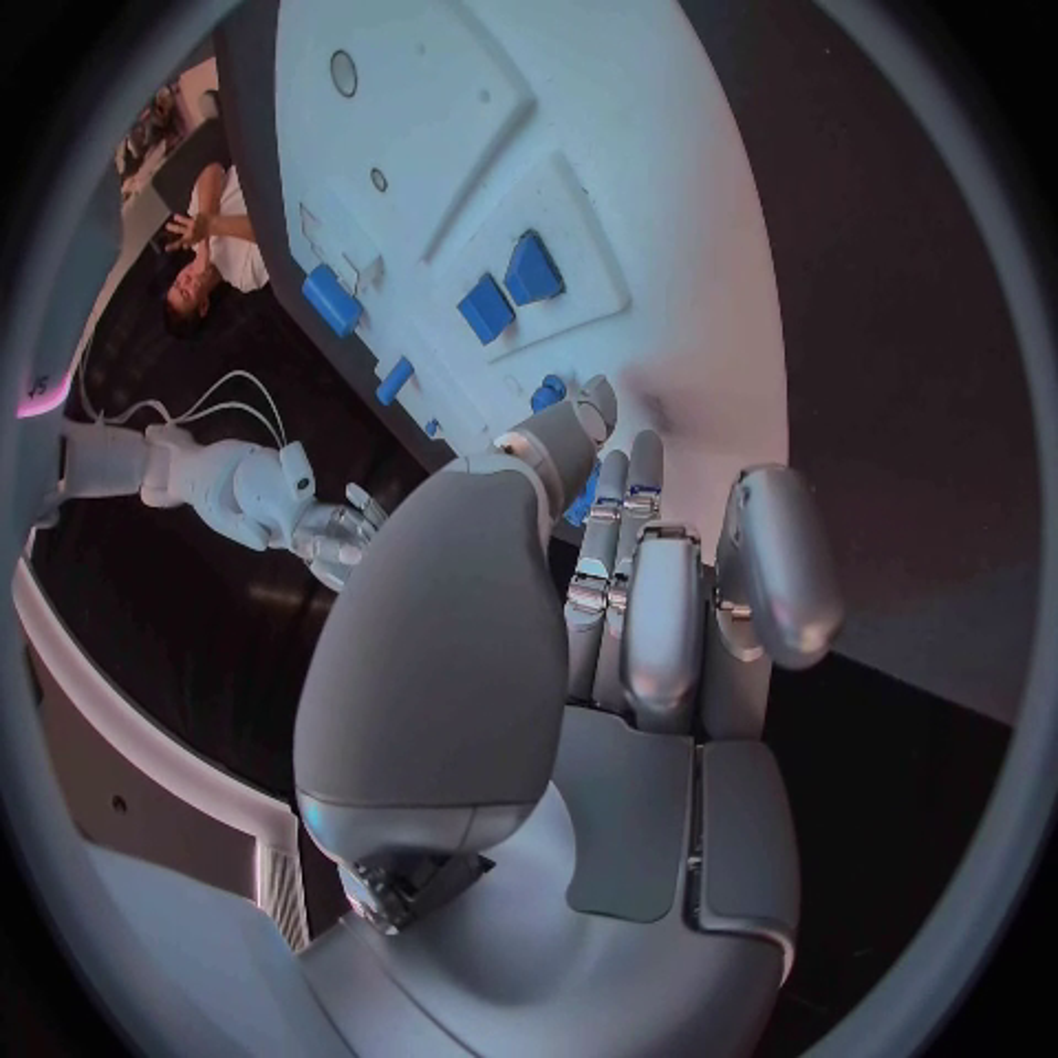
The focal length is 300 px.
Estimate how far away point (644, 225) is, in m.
0.075
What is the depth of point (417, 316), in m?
0.195
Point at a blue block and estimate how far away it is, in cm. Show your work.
Location: (530, 276)
Edges: (515, 245), (542, 299)
Size in pixels = √((542 − 515)² + (299 − 245)²) = 60 px
Real size ≈ 2.0 cm
Distance = focal length × real size ÷ size in pixels = 300 × 2.0 ÷ 60 = 10.0 cm
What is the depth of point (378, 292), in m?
0.198
